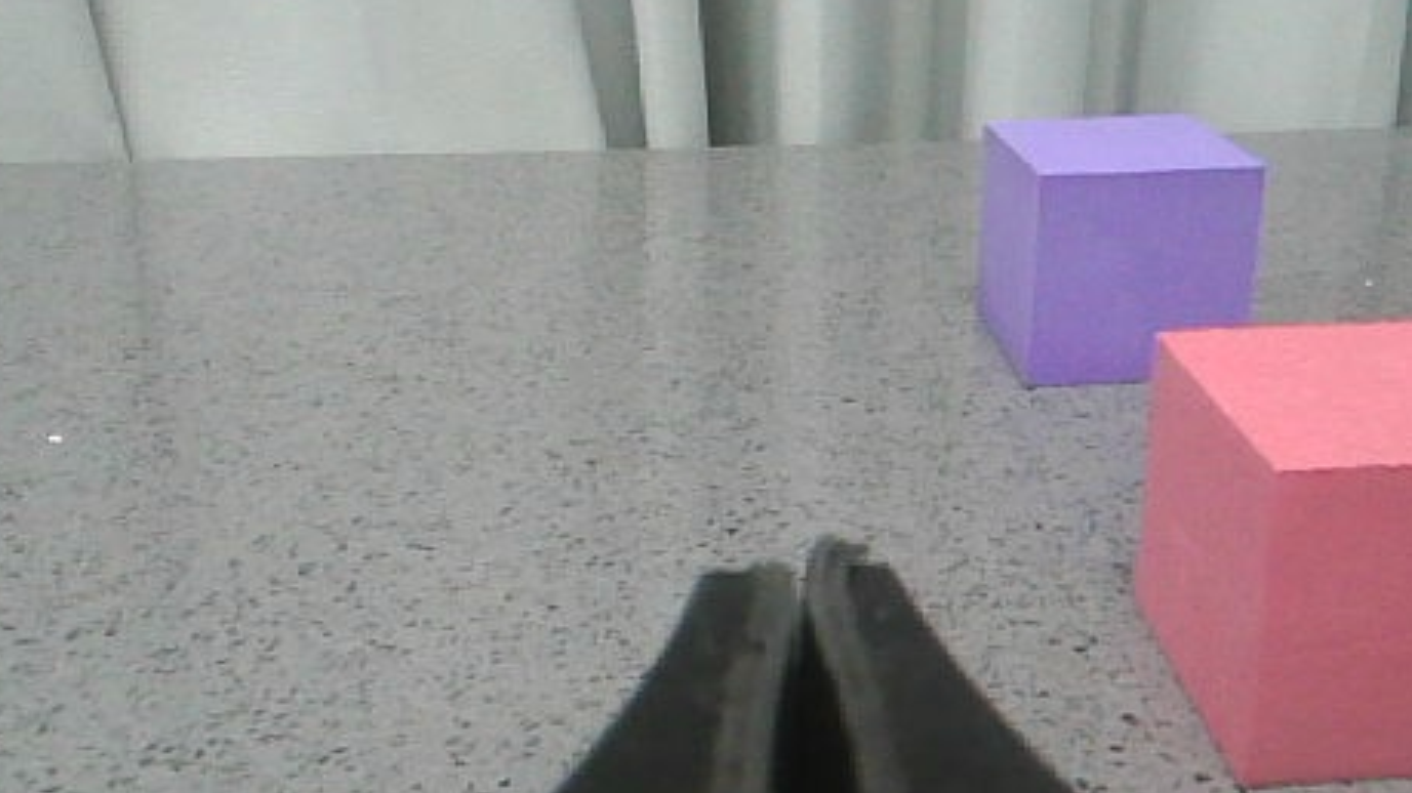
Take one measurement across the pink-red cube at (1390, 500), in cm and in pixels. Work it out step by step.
Physical size ≈ 8.2 cm
Edge pixels: (1390, 321), (1390, 776)
Size in pixels = 776 - 321 = 455 px
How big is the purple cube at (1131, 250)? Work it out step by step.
Physical size ≈ 8.1 cm
Edge pixels: (979, 250), (1259, 250)
Size in pixels = 1259 - 979 = 280 px
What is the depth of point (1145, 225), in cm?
39.3
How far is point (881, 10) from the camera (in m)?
0.683
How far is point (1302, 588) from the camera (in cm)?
24.0
